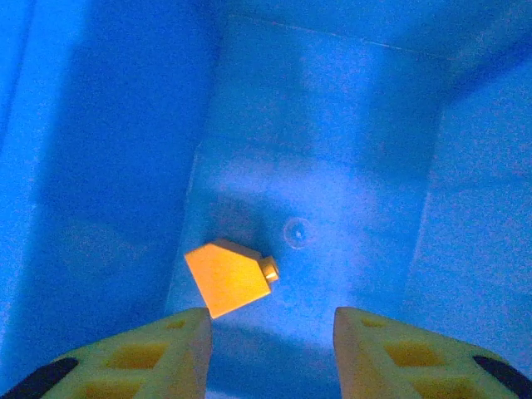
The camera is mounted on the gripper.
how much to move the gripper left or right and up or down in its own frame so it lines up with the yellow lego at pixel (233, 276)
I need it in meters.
0.016 meters left, 0.022 meters down
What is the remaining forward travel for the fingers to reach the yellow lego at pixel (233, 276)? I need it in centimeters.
4.8 centimeters
